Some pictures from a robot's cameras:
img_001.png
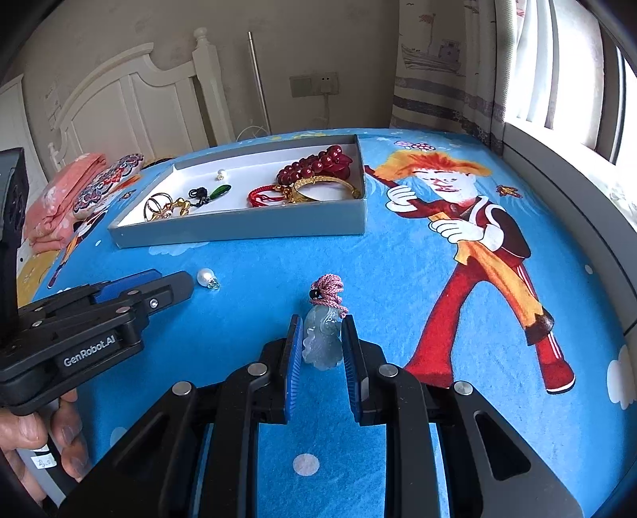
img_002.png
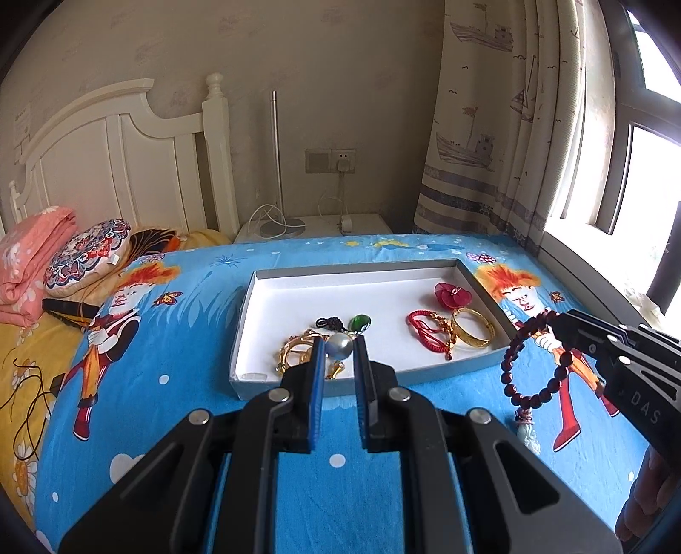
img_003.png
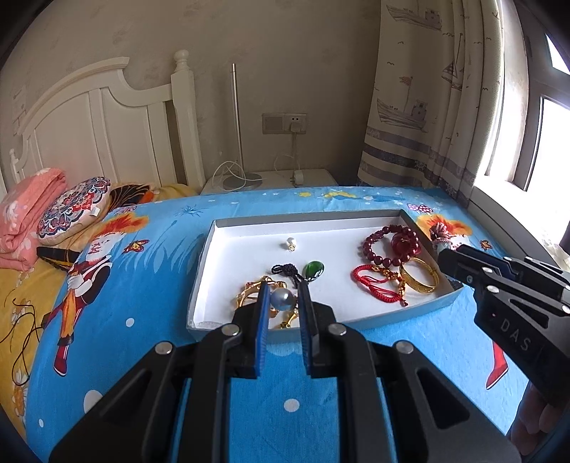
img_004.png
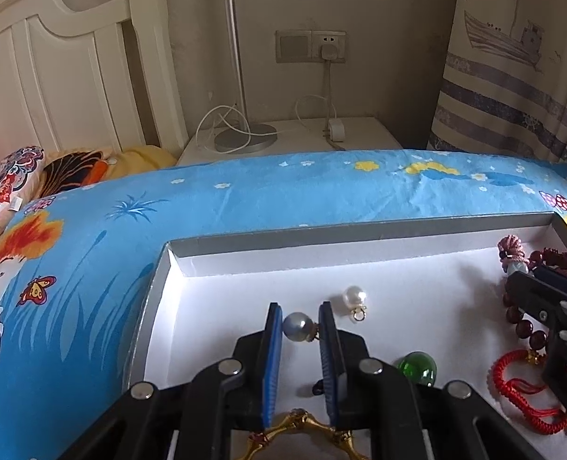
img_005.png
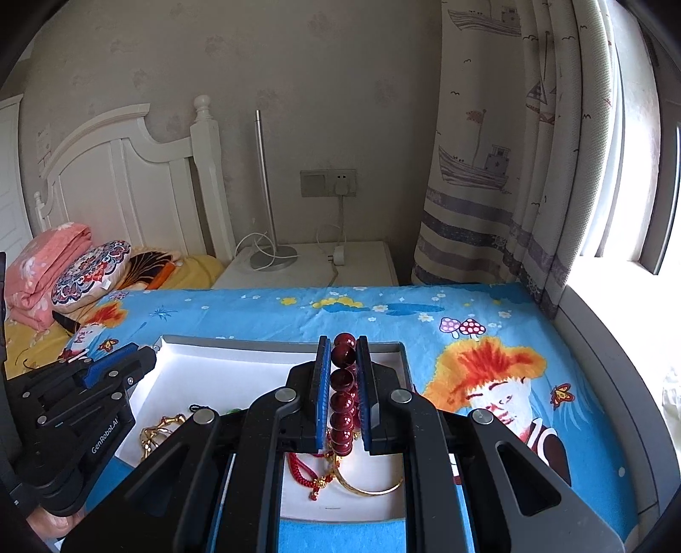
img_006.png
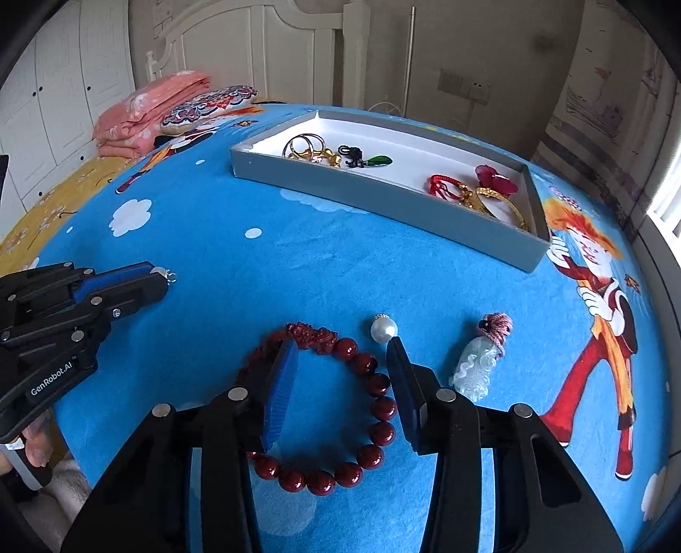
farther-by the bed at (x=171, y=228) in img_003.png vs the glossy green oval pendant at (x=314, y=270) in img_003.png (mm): 73
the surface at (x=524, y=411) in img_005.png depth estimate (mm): 197
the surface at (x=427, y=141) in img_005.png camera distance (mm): 713
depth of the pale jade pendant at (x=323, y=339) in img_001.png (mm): 118
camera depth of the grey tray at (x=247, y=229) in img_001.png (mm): 197
